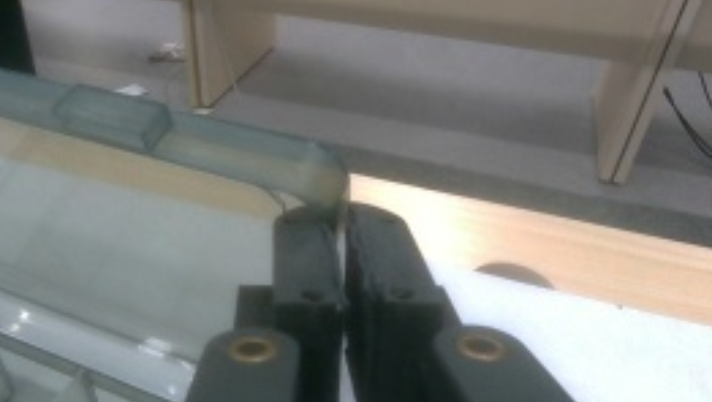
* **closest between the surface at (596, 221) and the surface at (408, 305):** the surface at (408, 305)
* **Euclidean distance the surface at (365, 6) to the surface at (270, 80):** 0.58 m
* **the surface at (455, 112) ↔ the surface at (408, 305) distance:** 1.93 m
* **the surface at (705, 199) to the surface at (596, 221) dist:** 0.33 m
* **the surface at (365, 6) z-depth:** 1.60 m
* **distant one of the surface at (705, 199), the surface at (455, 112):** the surface at (455, 112)
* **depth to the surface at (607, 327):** 0.30 m
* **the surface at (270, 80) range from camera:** 2.08 m
